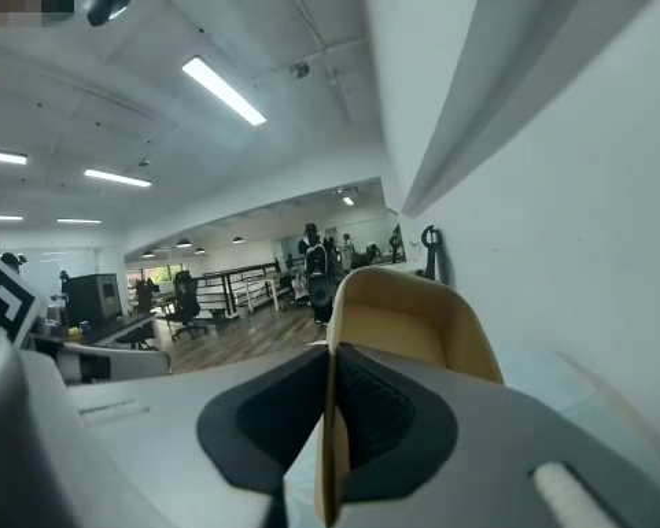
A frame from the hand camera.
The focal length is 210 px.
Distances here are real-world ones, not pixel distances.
The distance separating point 483,169 and point 390,165 is roughly 2.62 metres.
The distance separating point 294,176 and point 487,226 is roughly 3.32 metres.
The distance separating point 279,195 and point 312,287 is roughly 1.78 metres.
The distance from the camera to point 294,176 is 3.44 metres.
